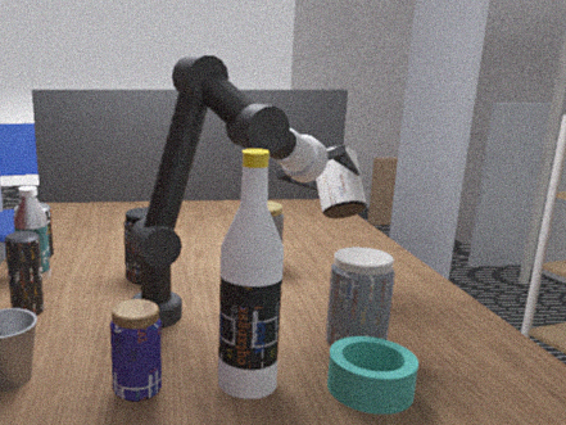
Out of the can at (25, 271) and the cup at (4, 353), which is closer in?
Answer: The cup, it seems.
From where the camera stands, is the bottle at (250, 289) or point (335, 337) closer?
Answer: It looks like the bottle at (250, 289) is nearer.
quick q: the jar at (136, 349) under 60 inches from the cam?
Answer: yes
Give me the direct distance from the cup at (4, 353) to the can at (25, 271). A rough figure will do.
Answer: Approximately 9 inches.
Which object, point (27, 211) or point (462, 357), has more distance to the camera?
Answer: Point (27, 211) is further away.
Check if point (26, 271) is closer to camera than point (63, 256).
Answer: yes
